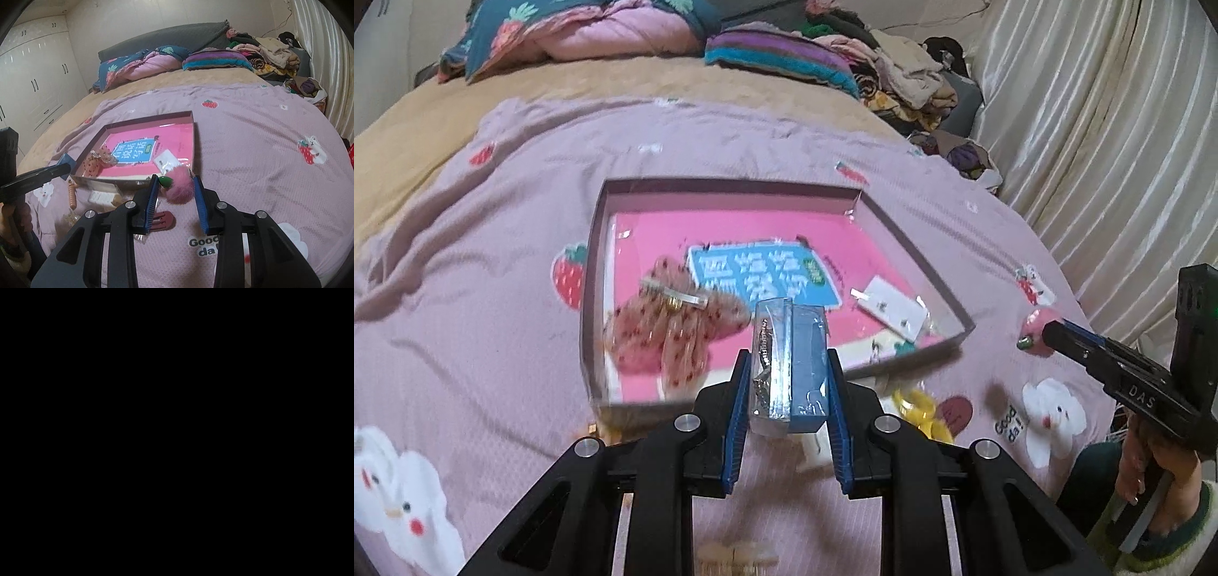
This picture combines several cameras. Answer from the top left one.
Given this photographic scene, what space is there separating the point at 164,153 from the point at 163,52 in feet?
4.127

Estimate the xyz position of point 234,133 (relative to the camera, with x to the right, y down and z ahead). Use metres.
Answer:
(0.141, -0.031, 0.310)

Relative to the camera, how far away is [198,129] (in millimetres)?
350

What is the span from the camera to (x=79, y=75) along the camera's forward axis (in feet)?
6.746

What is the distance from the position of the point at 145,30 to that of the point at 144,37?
186 millimetres

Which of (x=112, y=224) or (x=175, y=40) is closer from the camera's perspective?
(x=112, y=224)

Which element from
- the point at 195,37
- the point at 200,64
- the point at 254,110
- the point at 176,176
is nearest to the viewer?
the point at 176,176

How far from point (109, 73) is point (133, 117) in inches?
41.05

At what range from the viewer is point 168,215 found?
7.48 inches

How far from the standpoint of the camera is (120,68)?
1.103m

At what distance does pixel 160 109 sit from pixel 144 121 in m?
0.111

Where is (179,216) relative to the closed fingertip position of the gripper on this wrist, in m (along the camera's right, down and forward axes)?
(0.005, 0.074, 0.062)

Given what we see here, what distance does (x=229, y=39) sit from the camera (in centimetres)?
133.9

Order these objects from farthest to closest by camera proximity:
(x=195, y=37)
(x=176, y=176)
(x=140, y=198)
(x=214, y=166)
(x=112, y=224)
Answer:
(x=195, y=37) → (x=214, y=166) → (x=176, y=176) → (x=140, y=198) → (x=112, y=224)

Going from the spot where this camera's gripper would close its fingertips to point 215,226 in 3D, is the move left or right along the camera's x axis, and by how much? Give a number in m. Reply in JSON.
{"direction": "right", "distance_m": 0.022}

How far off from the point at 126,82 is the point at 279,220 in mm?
1527

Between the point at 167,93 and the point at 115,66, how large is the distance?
0.933 metres

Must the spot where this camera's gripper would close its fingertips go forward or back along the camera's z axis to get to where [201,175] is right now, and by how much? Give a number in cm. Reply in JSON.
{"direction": "forward", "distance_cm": 11.2}

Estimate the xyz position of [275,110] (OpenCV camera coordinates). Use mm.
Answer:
(328, -117, 348)

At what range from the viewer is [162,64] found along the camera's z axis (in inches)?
45.62

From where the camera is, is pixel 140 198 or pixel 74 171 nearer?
pixel 140 198

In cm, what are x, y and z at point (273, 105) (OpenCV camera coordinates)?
(34.0, -13.8, 37.0)

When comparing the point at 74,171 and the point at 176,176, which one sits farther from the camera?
the point at 74,171

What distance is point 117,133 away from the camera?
1.425ft

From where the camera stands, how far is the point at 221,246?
0.168ft

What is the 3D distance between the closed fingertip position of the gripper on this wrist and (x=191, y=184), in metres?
0.016

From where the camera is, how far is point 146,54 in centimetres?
119.1
